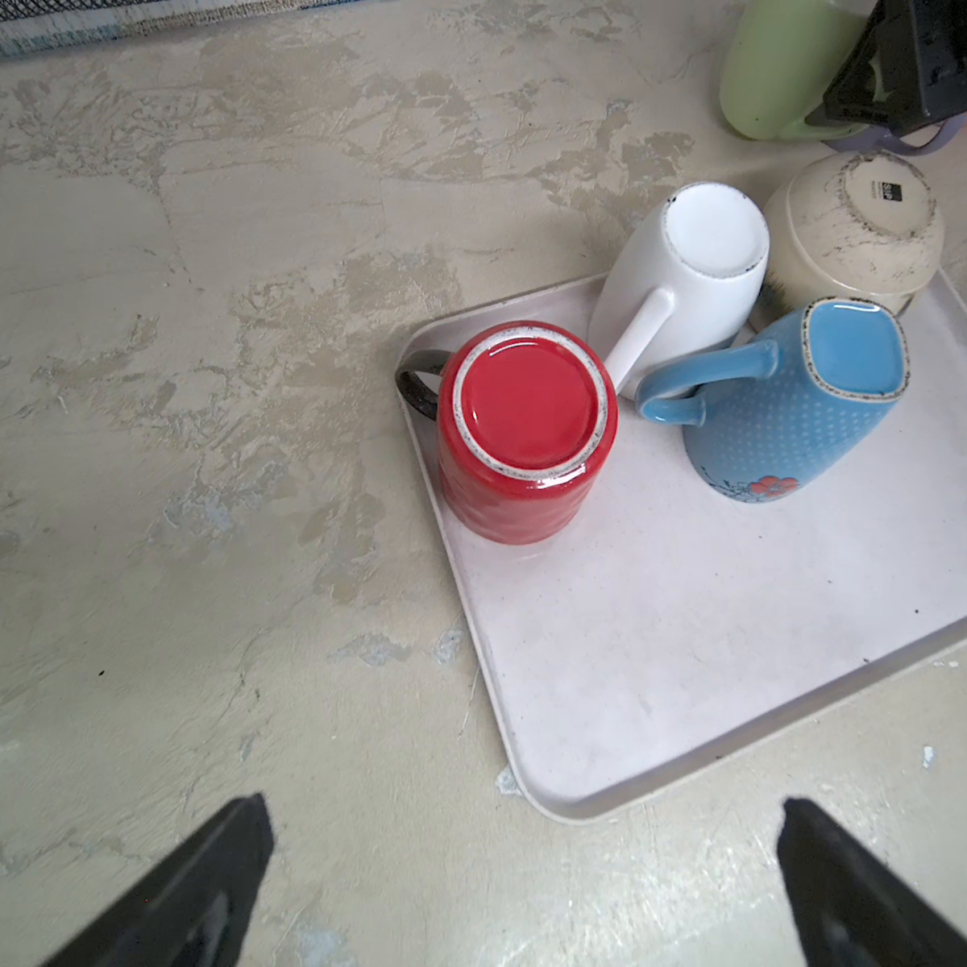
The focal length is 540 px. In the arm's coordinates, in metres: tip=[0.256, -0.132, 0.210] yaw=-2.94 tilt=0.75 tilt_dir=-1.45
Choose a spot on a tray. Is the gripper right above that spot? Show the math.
Tray: pixel (696, 616)
Going straight down, the gripper lands at: (499, 682)
Gap right in the picture ≈ 0.109 m
Gap up in the picture ≈ 0.032 m
Picture right, in the arm's axes = (cos(yaw), sin(yaw)) = (cos(-2.94), sin(-2.94)) = (-0.980, -0.200)
Picture up, in the arm's axes = (-sin(yaw), cos(yaw)) = (0.200, -0.980)
Move = gap right × picture right + gap up × picture up = 0.109 × (-0.980, -0.200) + 0.032 × (0.200, -0.980) = (-0.100, -0.053) m
Goal = tip + move = (0.256, -0.132) + (-0.100, -0.053) = (0.156, -0.185) m
Distance to move = √((-0.100)² + (-0.053)²) = 0.113 m
Lined up (within 0.02 m)? 0.113 ≥ 0.02, so no
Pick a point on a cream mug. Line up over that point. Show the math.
Cream mug: pixel (852, 216)
Going straight down, the gripper lands at: (499, 682)
Gap right in the picture ≈ 0.177 m
Gap up in the picture ≈ 0.216 m
Picture right, in the arm's axes = (cos(yaw), sin(yaw)) = (cos(-2.94), sin(-2.94)) = (-0.980, -0.200)
Picture up, in the arm's axes = (-sin(yaw), cos(yaw)) = (0.200, -0.980)
Move = gap right × picture right + gap up × picture up = 0.177 × (-0.980, -0.200) + 0.216 × (0.200, -0.980) = (-0.130, -0.247) m
Goal = tip + move = (0.256, -0.132) + (-0.130, -0.247) = (0.126, -0.379) m
Distance to move = √((-0.130)² + (-0.247)²) = 0.279 m
Lined up before moving (within 0.02 m)? 0.279 ≥ 0.02, so no
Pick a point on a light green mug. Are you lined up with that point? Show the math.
Light green mug: pixel (793, 42)
Going straight down, the gripper lands at: (499, 682)
Gap right in the picture ≈ 0.182 m
Gap up in the picture ≈ 0.364 m
Picture right, in the arm's axes = (cos(yaw), sin(yaw)) = (cos(-2.94), sin(-2.94)) = (-0.980, -0.200)
Picture up, in the arm's axes = (-sin(yaw), cos(yaw)) = (0.200, -0.980)
Move = gap right × picture right + gap up × picture up = 0.182 × (-0.980, -0.200) + 0.364 × (0.200, -0.980) = (-0.106, -0.393) m
Goal = tip + move = (0.256, -0.132) + (-0.106, -0.393) = (0.150, -0.525) m
Distance to move = √((-0.106)² + (-0.393)²) = 0.407 m
Lined up (within 0.02 m)? 0.407 ≥ 0.02, so no
